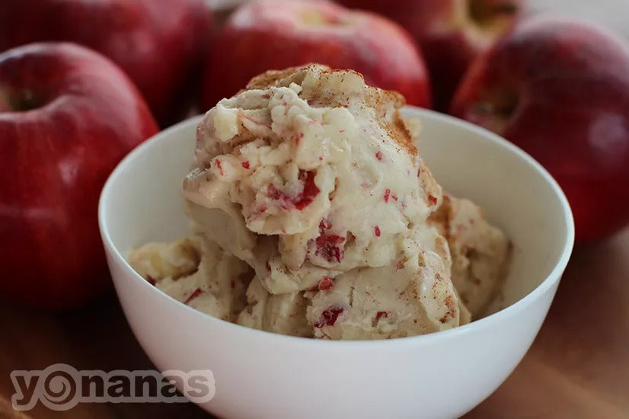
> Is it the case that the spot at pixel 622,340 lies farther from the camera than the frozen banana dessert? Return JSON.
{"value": true}
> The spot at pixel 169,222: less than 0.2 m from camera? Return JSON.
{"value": false}
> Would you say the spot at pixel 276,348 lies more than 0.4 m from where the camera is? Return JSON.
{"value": false}
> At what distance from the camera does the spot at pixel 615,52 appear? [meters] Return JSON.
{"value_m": 0.437}
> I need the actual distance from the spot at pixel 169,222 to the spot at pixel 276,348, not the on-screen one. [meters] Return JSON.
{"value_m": 0.116}
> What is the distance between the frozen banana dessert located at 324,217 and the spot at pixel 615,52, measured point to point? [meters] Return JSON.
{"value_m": 0.174}
